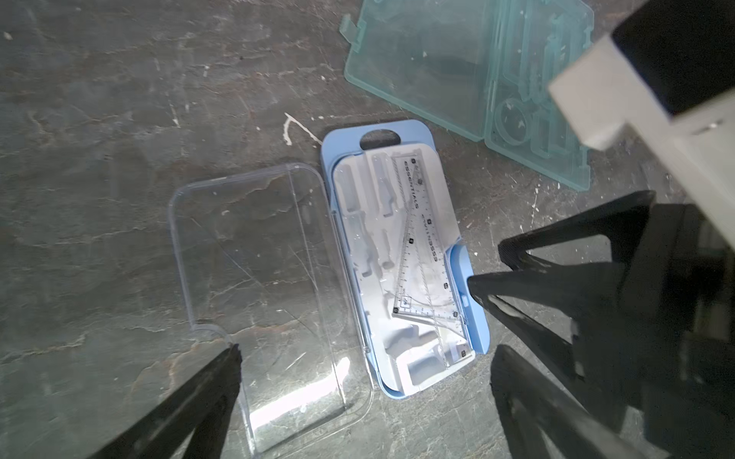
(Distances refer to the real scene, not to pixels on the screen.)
Query: Next, the distance between the point at (78,53) and the point at (406,93). Answer in a sentence.
Result: A straight line from the point at (78,53) to the point at (406,93) would be 24.3 centimeters long.
Query: What's the z-distance of the point at (378,322) from the camera? Answer in a sentence.
Result: The point at (378,322) lies at roughly 19.5 centimeters from the camera.
Query: closest to cam between the point at (406,93) and the point at (419,180)? Answer in a sentence.
Result: Of the point at (406,93) and the point at (419,180), the one in front from the camera's view is the point at (419,180).
Query: Need depth of the point at (384,324) from the camera. Answer in a sentence.
Result: The distance between the lens and the point at (384,324) is 19.6 centimeters.
Query: Between the point at (419,180) and the point at (327,232), what's the distance? Answer in a sentence.
Result: The distance separating the point at (419,180) and the point at (327,232) is roughly 8.6 centimeters.
Query: What's the camera's distance to the point at (78,53)? Use a full sentence.
Result: The distance between the camera and the point at (78,53) comes out to 17.0 centimeters.
